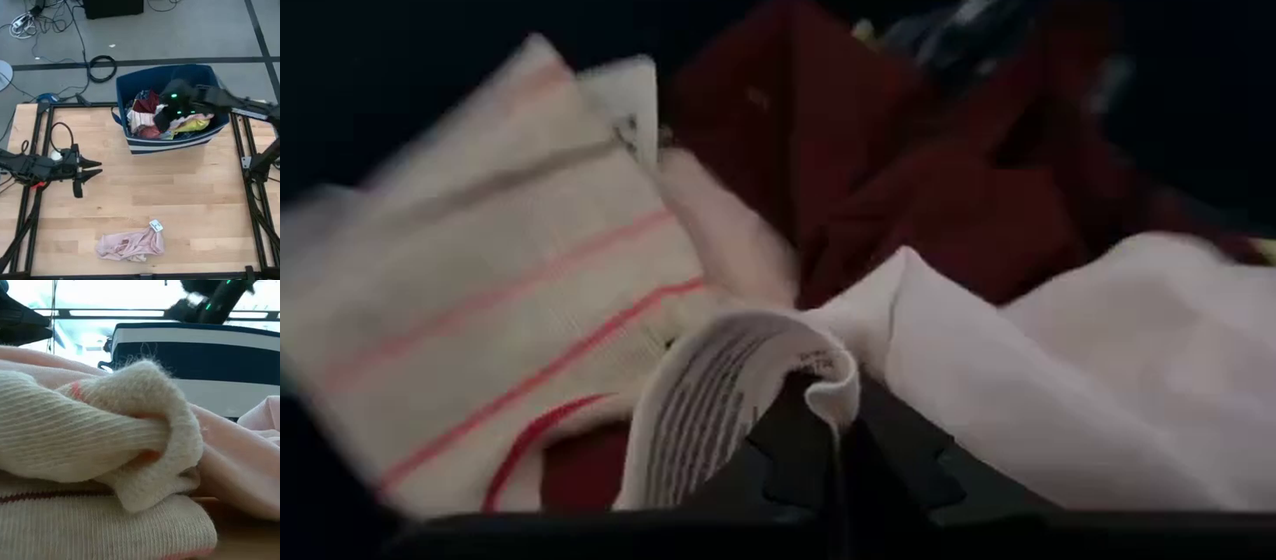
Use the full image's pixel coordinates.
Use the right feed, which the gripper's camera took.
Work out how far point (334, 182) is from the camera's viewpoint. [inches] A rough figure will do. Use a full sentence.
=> Point (334, 182) is at a depth of 6 inches.
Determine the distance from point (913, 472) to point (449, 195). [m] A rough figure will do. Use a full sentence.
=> Between point (913, 472) and point (449, 195), the distance is 0.14 metres.
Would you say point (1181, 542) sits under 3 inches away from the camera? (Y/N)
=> Y
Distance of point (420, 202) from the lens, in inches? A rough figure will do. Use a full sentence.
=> Point (420, 202) is at a depth of 6 inches.
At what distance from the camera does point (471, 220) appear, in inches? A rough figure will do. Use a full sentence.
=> The range from the camera to point (471, 220) is 6 inches.
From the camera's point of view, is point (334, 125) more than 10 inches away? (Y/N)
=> N
